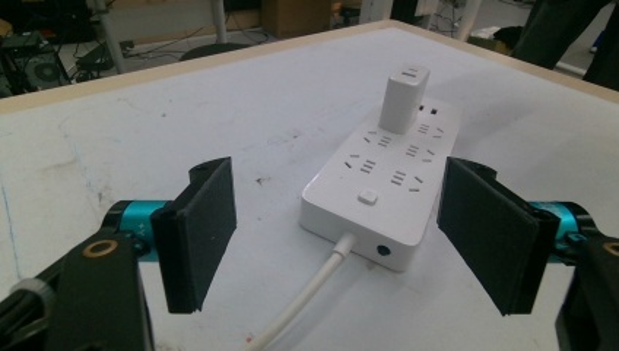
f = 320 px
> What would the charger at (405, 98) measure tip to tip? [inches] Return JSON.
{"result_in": 2.5}
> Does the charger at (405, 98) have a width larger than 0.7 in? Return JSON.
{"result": true}
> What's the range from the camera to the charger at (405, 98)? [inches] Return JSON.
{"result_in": 10.7}
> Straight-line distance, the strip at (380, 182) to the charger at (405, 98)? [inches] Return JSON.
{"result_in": 3.3}
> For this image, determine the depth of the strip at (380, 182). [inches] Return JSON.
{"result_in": 9.5}
